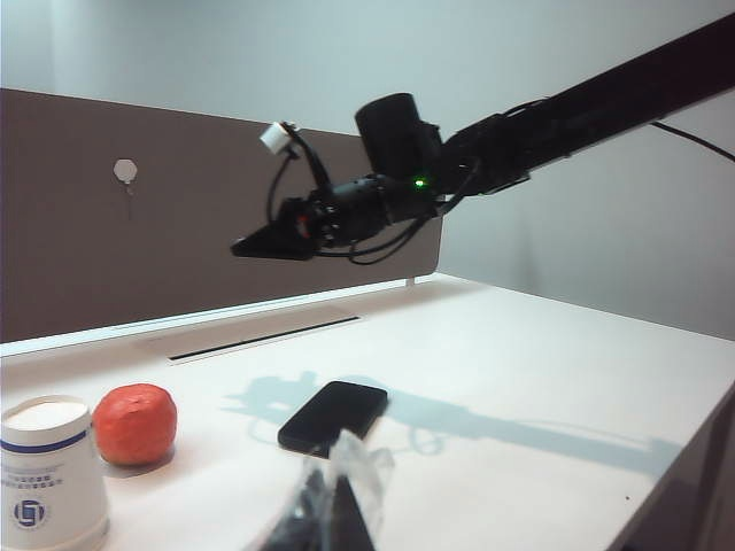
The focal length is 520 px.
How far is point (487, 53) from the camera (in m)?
1.43
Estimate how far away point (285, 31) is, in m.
1.85
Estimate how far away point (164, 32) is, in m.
2.25
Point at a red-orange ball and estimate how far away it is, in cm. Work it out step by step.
Location: (133, 419)
Edges: (134, 385), (134, 464)
Apparent span = 464 - 385 = 79 px
Real span ≈ 6.9 cm
Depth = focal length · real span / apparent span = 520 · 6.9 / 79 = 45.4 cm
